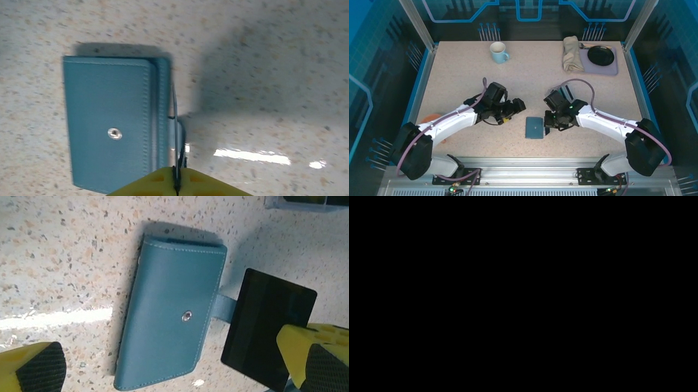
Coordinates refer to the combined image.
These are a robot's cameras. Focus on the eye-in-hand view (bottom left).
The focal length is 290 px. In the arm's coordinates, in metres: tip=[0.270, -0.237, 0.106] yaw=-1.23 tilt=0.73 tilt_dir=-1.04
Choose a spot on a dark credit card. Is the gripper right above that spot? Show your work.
Dark credit card: pixel (266, 327)
Spot straight below the gripper: (74, 269)
Offset right in the picture ≈ 0.119 m
Offset up in the picture ≈ -0.065 m
Picture right, in the arm's axes = (cos(yaw), sin(yaw)) = (cos(-1.23), sin(-1.23)) = (0.334, -0.942)
Picture up, in the arm's axes = (-sin(yaw), cos(yaw)) = (0.942, 0.334)
Move = offset right × picture right + offset up × picture up = 0.119 × (0.334, -0.942) + (-0.065) × (0.942, 0.334) = (-0.021, -0.134) m
Goal = tip + move = (0.270, -0.237) + (-0.021, -0.134) = (0.249, -0.371) m
Length of the move = √((-0.021)² + (-0.134)²) = 0.136 m
Lined up (within 0.02 m)? 0.136 ≥ 0.02, so no
